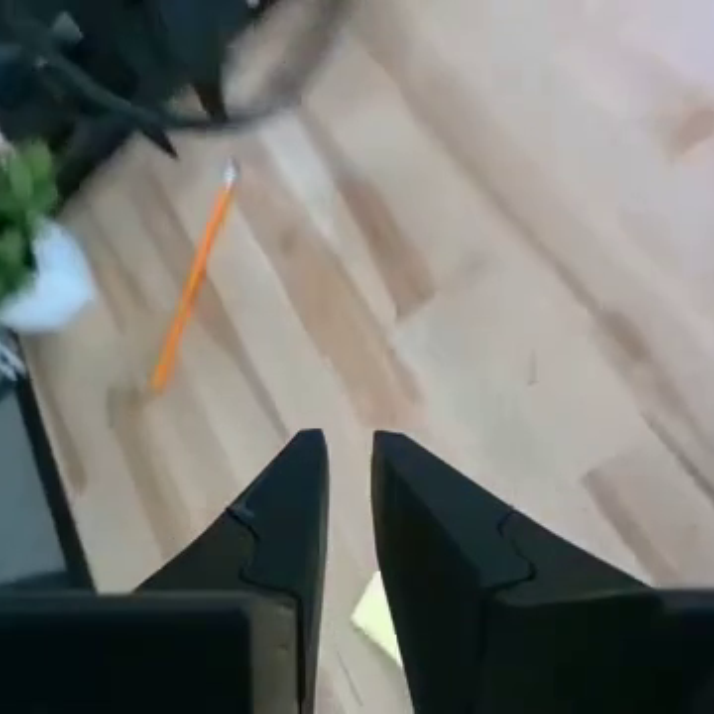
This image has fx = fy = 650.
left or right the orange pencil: left
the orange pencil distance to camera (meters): 0.475
